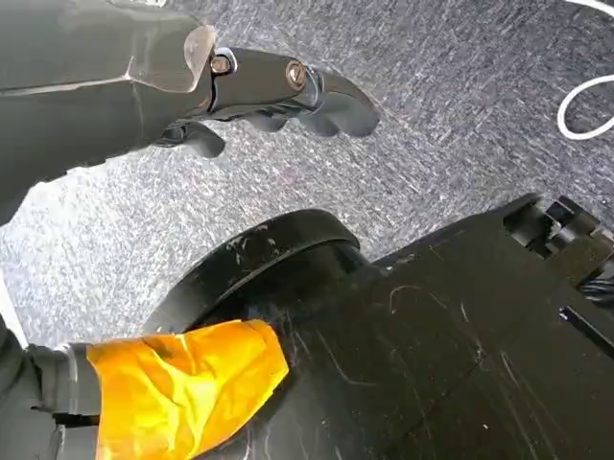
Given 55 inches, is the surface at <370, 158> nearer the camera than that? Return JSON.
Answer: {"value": true}
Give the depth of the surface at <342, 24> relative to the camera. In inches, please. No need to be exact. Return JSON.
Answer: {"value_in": 27}
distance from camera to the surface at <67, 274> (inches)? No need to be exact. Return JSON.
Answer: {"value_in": 44}
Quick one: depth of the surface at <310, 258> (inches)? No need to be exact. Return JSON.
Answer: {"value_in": 6}
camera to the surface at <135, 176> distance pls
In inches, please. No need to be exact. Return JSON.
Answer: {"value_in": 38}
